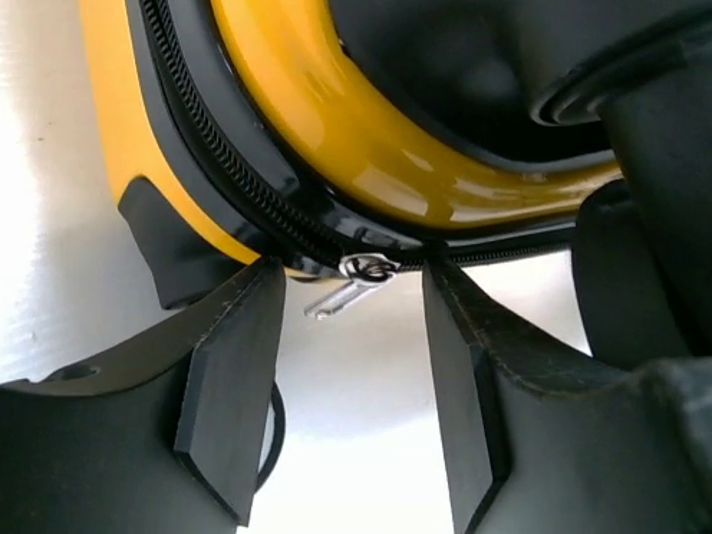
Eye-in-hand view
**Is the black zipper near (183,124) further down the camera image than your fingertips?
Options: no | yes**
no

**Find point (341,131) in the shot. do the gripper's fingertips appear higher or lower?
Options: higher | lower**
lower

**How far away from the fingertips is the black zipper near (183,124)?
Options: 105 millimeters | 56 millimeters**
56 millimeters

